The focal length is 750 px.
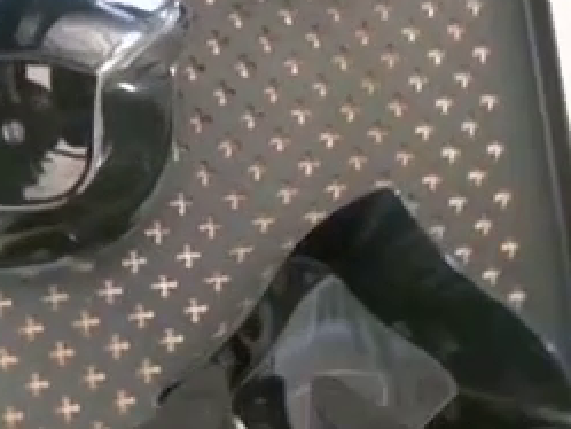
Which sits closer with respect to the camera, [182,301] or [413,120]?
[182,301]

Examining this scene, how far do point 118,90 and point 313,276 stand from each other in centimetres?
7.7

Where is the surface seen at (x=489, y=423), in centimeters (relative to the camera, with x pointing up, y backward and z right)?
(-5.9, -21.0, 5.7)

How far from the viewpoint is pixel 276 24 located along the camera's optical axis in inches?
9.40

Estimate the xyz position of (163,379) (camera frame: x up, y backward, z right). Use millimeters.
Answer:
(-48, -211, -36)

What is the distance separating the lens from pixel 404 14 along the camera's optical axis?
250 millimetres

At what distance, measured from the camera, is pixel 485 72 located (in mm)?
254

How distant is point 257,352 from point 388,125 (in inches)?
3.31

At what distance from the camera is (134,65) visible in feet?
0.678

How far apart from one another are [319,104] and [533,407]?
0.356 ft

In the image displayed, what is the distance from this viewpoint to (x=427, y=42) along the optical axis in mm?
250

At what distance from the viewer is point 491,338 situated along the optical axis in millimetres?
208

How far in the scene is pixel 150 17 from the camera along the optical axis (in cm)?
20.5

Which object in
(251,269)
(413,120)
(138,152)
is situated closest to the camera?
(138,152)

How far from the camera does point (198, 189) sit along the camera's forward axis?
22.3 centimetres

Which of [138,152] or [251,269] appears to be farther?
[251,269]

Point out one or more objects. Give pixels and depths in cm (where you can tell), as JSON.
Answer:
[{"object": "angular mini plate", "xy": [400, 372], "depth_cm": 21.7}, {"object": "perforated mesh tray", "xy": [177, 255]}]

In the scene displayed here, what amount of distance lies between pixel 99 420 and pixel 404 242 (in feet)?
0.327
